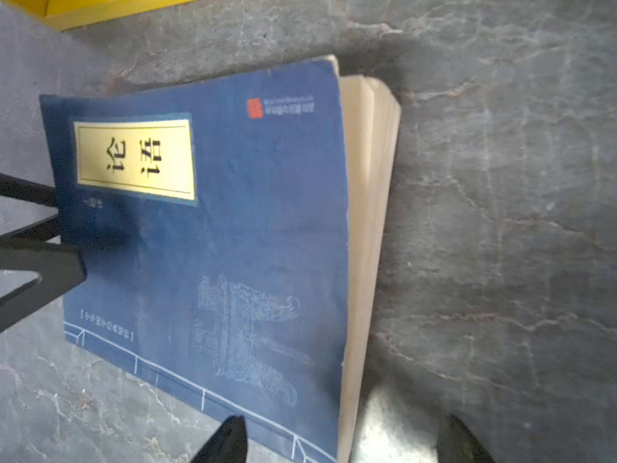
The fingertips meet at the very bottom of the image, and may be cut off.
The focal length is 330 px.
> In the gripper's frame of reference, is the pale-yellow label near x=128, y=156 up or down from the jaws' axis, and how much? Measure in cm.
Move 5.7 cm up.
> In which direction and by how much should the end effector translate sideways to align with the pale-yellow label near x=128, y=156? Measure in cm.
That's 9.4 cm to the left.
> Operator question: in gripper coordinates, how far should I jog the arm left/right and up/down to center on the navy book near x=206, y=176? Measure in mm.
It's 51 mm to the left and 55 mm up in the gripper's frame.
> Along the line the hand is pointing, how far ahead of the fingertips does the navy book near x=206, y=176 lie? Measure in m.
Approximately 0.060 m.
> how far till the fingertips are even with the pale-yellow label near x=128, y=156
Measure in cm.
Roughly 8.3 cm.
